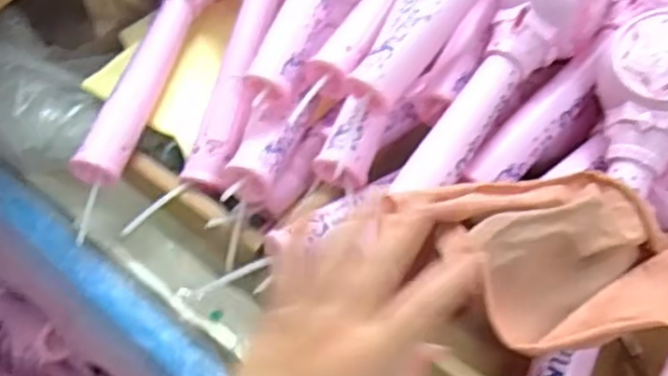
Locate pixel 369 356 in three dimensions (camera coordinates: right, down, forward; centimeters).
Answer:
(1.7, 7.7, 33.9)

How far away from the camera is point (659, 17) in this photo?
464mm

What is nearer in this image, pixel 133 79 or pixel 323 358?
pixel 323 358

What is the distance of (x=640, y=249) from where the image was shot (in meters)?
0.448

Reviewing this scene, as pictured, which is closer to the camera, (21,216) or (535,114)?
(535,114)

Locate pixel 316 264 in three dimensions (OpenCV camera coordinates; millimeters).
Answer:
(-8, 37, 361)

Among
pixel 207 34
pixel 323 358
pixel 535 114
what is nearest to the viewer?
pixel 323 358

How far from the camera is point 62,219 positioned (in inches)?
23.64

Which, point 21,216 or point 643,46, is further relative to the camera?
point 21,216

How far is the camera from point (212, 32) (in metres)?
0.661

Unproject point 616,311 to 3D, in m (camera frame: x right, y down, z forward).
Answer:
(0.165, 0.072, 0.415)

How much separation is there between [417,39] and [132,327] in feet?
0.889

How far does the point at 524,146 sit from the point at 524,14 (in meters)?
0.091

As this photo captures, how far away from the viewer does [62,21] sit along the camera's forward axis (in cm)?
68.9

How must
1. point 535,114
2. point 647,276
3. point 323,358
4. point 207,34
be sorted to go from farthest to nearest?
point 207,34 > point 535,114 > point 647,276 > point 323,358

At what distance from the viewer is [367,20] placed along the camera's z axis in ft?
1.818

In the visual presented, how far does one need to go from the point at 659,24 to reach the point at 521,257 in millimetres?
187

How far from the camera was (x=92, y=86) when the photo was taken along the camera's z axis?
615mm

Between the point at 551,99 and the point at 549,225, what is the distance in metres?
0.118

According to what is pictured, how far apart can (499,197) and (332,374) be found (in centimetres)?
17.1

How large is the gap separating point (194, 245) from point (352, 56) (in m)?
0.191

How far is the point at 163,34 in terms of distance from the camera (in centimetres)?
61.5

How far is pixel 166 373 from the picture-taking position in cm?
48.5
